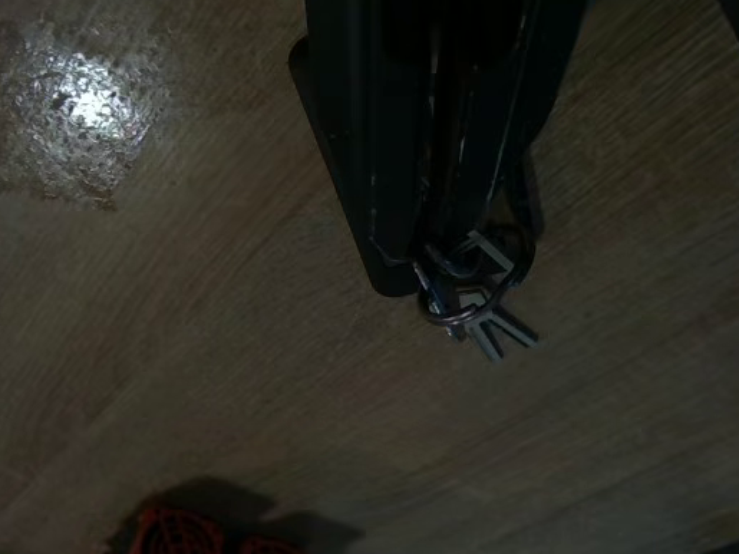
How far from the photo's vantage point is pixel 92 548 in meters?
0.398

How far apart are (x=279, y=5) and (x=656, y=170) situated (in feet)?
0.470

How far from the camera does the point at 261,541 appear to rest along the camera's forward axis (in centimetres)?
38.7

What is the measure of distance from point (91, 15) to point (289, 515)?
317mm

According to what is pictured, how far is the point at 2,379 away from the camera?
0.272 metres

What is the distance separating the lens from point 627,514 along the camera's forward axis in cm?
39.4

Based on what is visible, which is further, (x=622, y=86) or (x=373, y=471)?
(x=373, y=471)

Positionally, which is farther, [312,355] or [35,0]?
[312,355]

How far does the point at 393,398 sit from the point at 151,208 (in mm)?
154

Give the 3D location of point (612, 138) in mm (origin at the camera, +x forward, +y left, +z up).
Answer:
(198, -84, 48)

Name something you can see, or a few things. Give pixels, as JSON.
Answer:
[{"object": "keys", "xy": [468, 296]}]

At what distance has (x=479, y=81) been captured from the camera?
6.8cm

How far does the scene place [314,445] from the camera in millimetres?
320

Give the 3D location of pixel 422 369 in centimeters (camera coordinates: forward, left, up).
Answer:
(27.8, -2.6, -4.6)

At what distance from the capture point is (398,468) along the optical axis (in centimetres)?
34.1

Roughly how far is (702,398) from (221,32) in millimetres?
299

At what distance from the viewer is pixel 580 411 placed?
1.021 ft

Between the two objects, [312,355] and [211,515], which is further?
[211,515]
